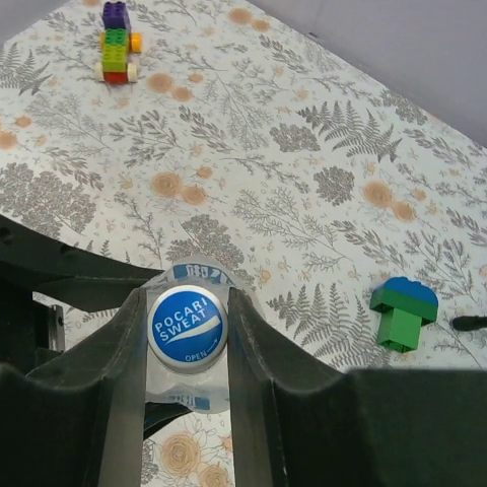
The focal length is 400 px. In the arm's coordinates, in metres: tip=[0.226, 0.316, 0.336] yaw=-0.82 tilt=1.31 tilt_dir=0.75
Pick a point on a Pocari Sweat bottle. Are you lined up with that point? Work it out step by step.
Pocari Sweat bottle: pixel (189, 294)
Spot straight below the gripper: (190, 389)
Gap right in the picture: about -0.001 m
Gap up in the picture: about -0.002 m
Picture right, in the arm's axes = (cos(yaw), sin(yaw)) = (cos(-0.82), sin(-0.82)) = (0.682, -0.731)
Picture up, in the arm's axes = (-sin(yaw), cos(yaw)) = (0.731, 0.682)
Move = gap right * picture right + gap up * picture up = -0.001 * (0.682, -0.731) + (-0.002) * (0.731, 0.682) = (-0.002, -0.001) m
Goal = tip + move = (0.226, 0.316) + (-0.002, -0.001) = (0.224, 0.315) m
Length of the move = sqrt((-0.002)^2 + (-0.001)^2) = 0.002 m
Lined up (within 0.02 m)? 0.002 < 0.02, so yes
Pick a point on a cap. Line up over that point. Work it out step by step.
Cap: pixel (187, 319)
Spot straight below the gripper: (190, 389)
Gap right in the picture: about -0.001 m
Gap up in the picture: about -0.010 m, ignoring height (the point only appears above the landing spot because of the viewpoint)
Picture right, in the arm's axes = (cos(yaw), sin(yaw)) = (cos(-0.82), sin(-0.82)) = (0.682, -0.731)
Picture up, in the arm's axes = (-sin(yaw), cos(yaw)) = (0.731, 0.682)
Move = gap right * picture right + gap up * picture up = -0.001 * (0.682, -0.731) + (-0.010) * (0.731, 0.682) = (-0.008, -0.006) m
Goal = tip + move = (0.226, 0.316) + (-0.008, -0.006) = (0.218, 0.310) m
Length of the move = sqrt((-0.008)^2 + (-0.006)^2) = 0.010 m
Already lined up (within 0.02 m)? 0.010 < 0.02, so yes
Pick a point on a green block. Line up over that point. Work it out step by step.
Green block: pixel (399, 334)
Spot straight below the gripper: (190, 389)
Gap right in the picture: about 0.229 m
Gap up in the picture: about 0.055 m
Picture right, in the arm's axes = (cos(yaw), sin(yaw)) = (cos(-0.82), sin(-0.82)) = (0.682, -0.731)
Picture up, in the arm's axes = (-sin(yaw), cos(yaw)) = (0.731, 0.682)
Move = gap right * picture right + gap up * picture up = 0.229 * (0.682, -0.731) + 0.055 * (0.731, 0.682) = (0.196, -0.130) m
Goal = tip + move = (0.226, 0.316) + (0.196, -0.130) = (0.422, 0.186) m
Length of the move = sqrt(0.196^2 + (-0.130)^2) = 0.235 m
Already lined up (within 0.02 m)? 0.235 >= 0.02, so no
